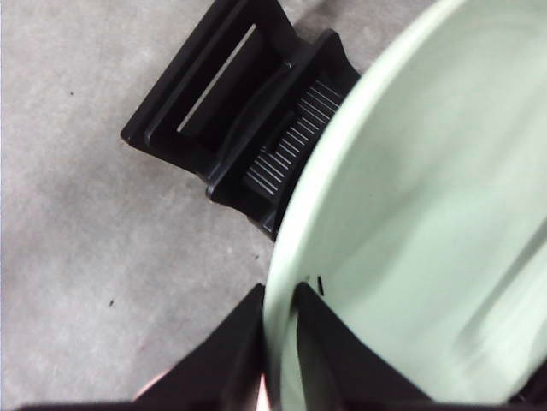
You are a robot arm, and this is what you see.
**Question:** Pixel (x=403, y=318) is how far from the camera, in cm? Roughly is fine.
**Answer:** 17 cm.

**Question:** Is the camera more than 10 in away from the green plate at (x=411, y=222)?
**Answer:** No.

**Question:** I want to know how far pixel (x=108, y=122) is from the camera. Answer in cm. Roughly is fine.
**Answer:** 31 cm.

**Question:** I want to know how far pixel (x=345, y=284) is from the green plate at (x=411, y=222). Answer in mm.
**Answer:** 40 mm.

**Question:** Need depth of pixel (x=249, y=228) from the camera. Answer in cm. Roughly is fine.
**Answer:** 27 cm.

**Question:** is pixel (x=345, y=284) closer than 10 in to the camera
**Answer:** Yes.

